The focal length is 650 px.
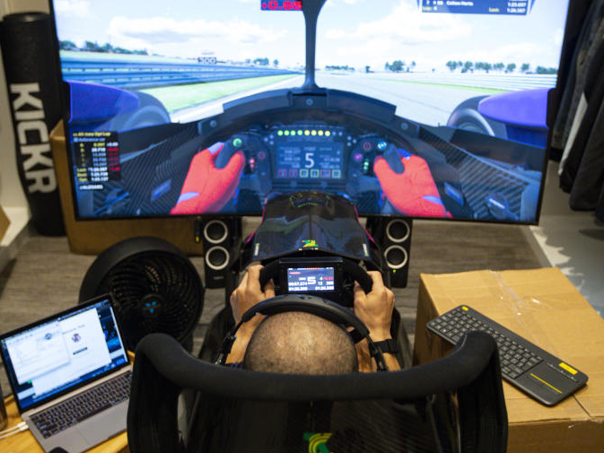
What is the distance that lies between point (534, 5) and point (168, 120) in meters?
1.27

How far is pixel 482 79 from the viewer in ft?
7.06

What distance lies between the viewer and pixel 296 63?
7.09ft

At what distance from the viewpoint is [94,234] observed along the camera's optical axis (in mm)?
3459

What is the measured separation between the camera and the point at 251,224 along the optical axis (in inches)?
149

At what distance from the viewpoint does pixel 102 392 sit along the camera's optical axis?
206 cm

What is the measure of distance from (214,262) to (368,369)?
4.11 ft

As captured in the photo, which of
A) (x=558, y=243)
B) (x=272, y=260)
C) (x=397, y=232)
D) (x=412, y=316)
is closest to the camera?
(x=272, y=260)

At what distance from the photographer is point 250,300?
1.88 meters

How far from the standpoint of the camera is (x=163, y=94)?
2.21m

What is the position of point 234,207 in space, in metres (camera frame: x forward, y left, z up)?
(2.39, 0.25, 0.07)

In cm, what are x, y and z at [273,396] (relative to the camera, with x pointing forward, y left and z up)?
(71, 3, -19)

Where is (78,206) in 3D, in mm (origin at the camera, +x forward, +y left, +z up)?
(2372, 816, 72)

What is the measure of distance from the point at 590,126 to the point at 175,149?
1.71 m

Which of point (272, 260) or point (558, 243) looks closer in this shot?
point (272, 260)

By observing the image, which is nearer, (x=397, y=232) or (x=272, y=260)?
(x=272, y=260)

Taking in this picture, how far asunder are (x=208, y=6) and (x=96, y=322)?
1.08m

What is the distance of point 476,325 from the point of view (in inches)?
74.0

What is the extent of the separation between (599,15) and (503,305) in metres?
1.62

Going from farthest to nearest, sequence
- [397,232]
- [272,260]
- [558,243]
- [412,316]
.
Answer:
[558,243] → [412,316] → [397,232] → [272,260]

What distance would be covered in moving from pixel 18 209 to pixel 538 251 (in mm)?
3017

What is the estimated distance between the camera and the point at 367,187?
2343 millimetres

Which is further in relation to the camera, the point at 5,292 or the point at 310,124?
the point at 5,292
